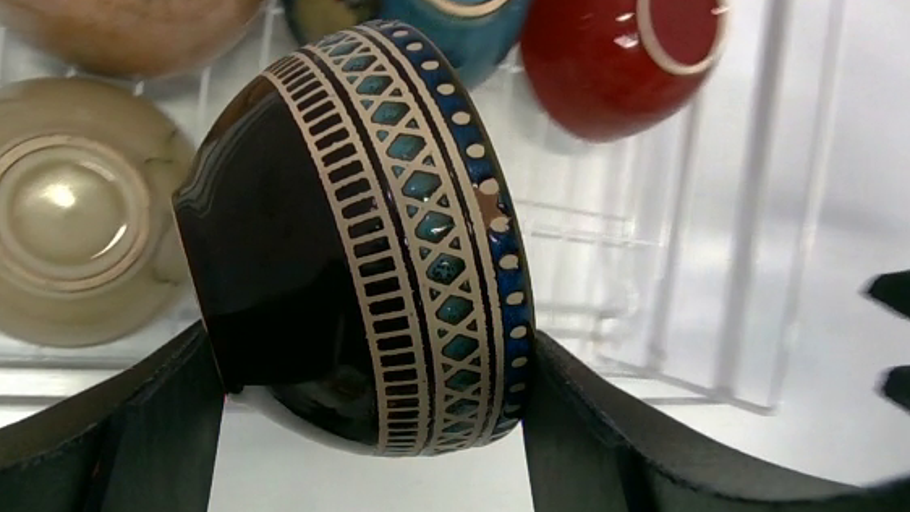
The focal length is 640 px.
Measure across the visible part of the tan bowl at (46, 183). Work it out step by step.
Actual span ≈ 9.7 cm
Edges: (45, 344), (56, 80)
Span in pixels = √((56 − 45)² + (344 − 80)²) = 264 px
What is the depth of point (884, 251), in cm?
57.1
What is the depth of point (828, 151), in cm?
52.9
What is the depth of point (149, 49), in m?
0.237
